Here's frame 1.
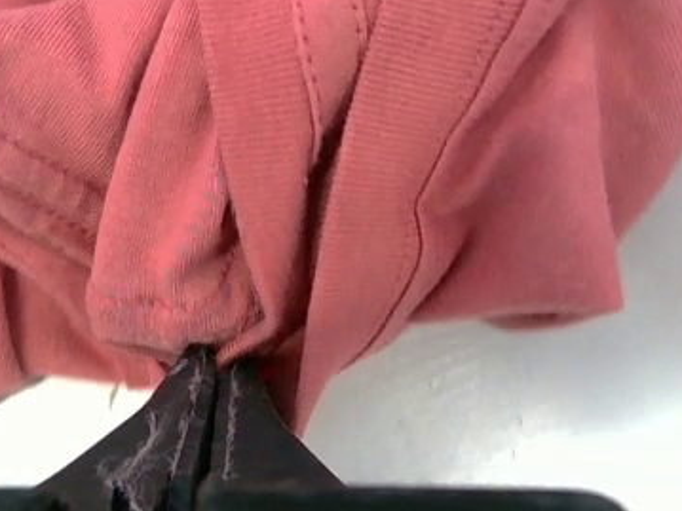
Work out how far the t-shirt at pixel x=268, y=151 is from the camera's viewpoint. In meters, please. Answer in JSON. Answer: {"value_m": 0.104}
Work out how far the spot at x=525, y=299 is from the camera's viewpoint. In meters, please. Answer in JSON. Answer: {"value_m": 0.118}
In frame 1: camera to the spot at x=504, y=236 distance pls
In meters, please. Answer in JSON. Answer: {"value_m": 0.115}
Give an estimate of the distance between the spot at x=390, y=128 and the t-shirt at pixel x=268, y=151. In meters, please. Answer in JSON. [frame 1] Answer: {"value_m": 0.017}
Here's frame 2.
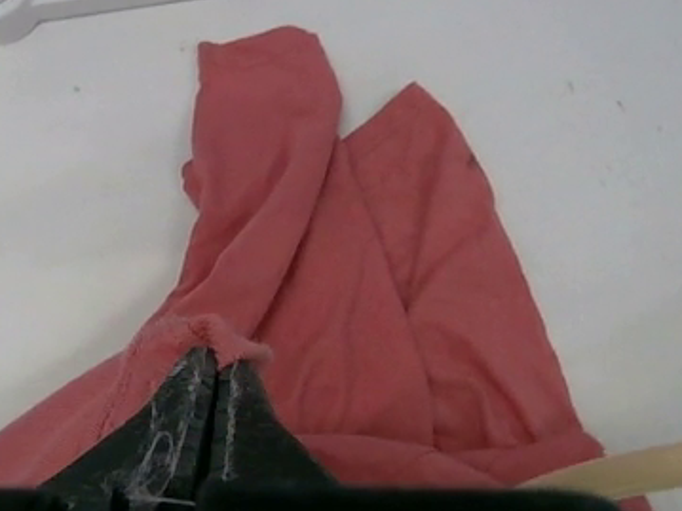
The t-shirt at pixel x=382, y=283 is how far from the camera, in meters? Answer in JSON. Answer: {"value_m": 0.461}
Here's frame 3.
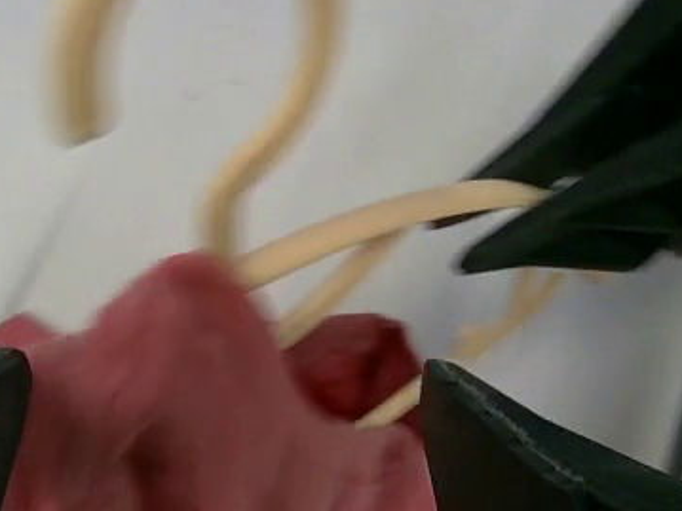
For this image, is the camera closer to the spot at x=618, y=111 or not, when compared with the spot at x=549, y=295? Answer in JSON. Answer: {"value": true}
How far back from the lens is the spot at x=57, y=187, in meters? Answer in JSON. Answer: {"value_m": 0.576}
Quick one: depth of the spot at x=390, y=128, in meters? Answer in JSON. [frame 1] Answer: {"value_m": 0.104}
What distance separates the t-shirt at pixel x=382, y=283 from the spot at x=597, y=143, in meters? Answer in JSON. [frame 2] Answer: {"value_m": 0.194}
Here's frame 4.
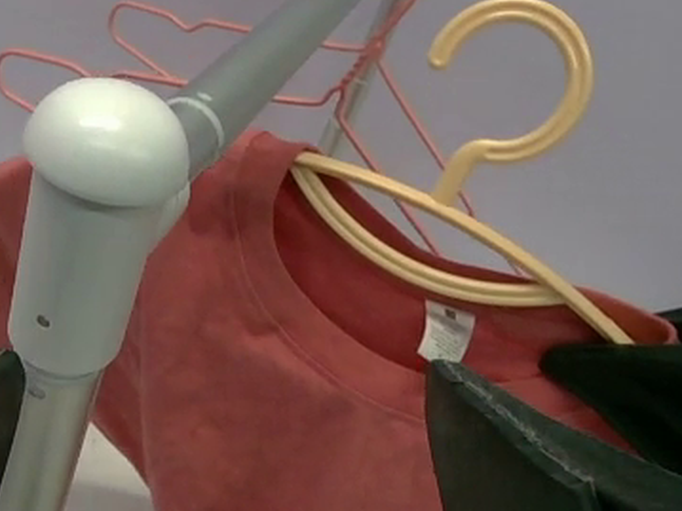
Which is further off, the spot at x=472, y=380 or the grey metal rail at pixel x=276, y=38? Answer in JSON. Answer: {"value": "grey metal rail at pixel x=276, y=38"}
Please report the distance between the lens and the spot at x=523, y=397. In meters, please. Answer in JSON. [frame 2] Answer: {"value_m": 0.423}
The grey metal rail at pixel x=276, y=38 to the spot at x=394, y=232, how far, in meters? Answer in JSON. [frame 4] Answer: {"value_m": 0.134}
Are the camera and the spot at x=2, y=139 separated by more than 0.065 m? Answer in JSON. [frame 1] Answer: {"value": true}
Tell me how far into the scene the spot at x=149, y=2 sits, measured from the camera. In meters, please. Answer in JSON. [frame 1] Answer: {"value_m": 0.122}
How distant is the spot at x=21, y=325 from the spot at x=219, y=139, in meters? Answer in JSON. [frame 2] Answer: {"value_m": 0.176}
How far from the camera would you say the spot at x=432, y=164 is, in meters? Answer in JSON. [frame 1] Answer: {"value_m": 0.106}
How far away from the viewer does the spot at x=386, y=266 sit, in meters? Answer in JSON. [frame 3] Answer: {"value_m": 0.533}
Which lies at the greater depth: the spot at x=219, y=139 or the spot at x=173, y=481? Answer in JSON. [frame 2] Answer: {"value": "spot at x=219, y=139"}
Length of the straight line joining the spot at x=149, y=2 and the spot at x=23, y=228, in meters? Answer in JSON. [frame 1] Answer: {"value_m": 0.043}
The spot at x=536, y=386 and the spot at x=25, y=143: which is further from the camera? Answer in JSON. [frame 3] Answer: {"value": "spot at x=25, y=143"}
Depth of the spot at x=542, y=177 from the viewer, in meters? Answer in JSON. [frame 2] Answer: {"value_m": 0.524}
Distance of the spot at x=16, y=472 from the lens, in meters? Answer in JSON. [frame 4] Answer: {"value_m": 0.184}
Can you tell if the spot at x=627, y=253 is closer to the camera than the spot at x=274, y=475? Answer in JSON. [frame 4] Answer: {"value": false}
